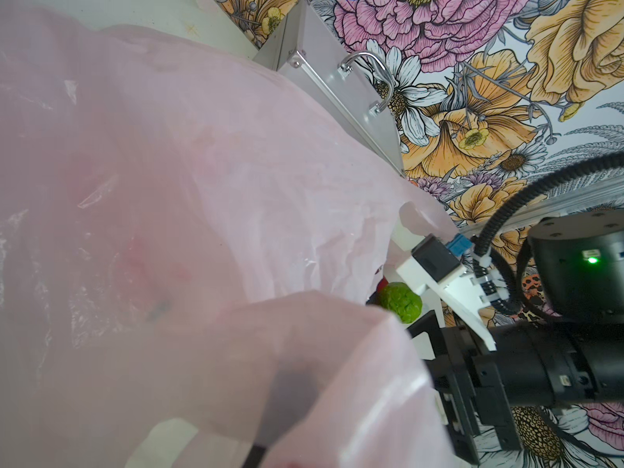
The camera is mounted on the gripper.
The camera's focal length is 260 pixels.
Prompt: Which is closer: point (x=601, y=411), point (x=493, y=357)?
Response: Point (x=493, y=357)

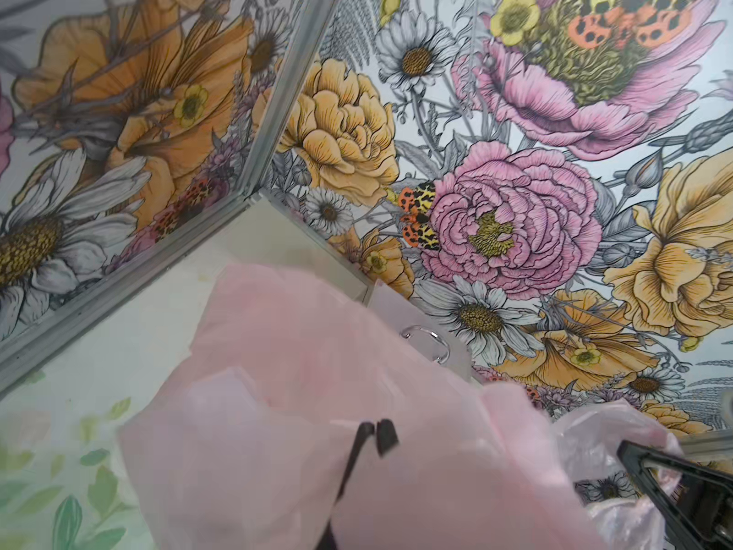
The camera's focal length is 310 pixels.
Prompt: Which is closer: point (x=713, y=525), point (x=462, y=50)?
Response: Point (x=713, y=525)

